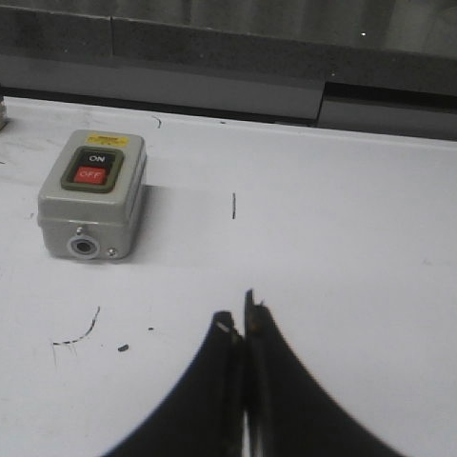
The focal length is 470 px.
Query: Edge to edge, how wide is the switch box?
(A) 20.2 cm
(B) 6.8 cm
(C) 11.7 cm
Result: B
